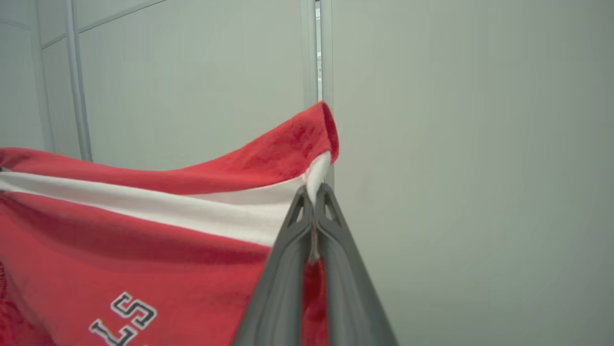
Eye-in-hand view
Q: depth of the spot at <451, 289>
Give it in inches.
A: 23 in, roughly.
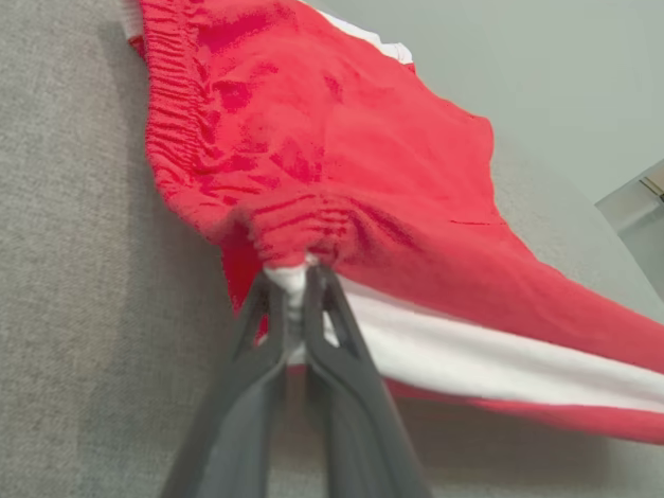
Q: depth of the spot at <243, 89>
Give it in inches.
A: 8 in, roughly.
